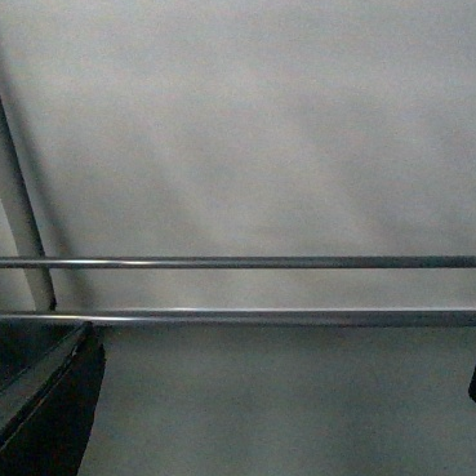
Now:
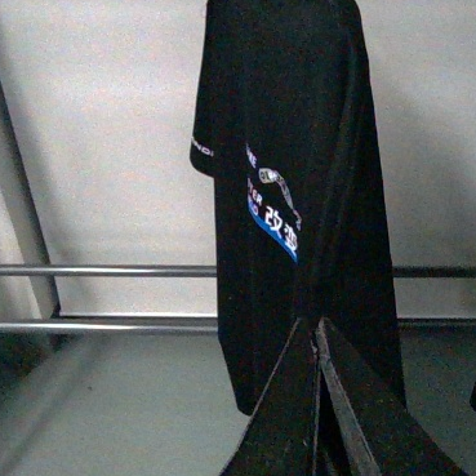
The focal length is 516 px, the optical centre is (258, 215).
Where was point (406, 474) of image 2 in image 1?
on the gripper
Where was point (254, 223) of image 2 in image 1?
moved
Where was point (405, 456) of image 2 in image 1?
on the gripper
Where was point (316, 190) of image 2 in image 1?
moved
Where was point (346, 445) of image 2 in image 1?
on the gripper
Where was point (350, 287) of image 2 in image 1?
moved
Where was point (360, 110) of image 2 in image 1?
moved
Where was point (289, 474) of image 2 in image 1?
on the gripper
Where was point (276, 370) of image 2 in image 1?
on the gripper
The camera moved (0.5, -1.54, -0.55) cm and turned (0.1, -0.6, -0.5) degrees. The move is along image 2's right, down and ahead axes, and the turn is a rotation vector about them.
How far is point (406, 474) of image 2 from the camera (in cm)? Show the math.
Match in image 1: it moves with the camera, so can't triangulate
Estimated depth ≈ 6.2 cm
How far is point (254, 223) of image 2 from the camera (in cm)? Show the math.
Match in image 1: it moved, so can't triangulate
Estimated depth ≈ 45.4 cm
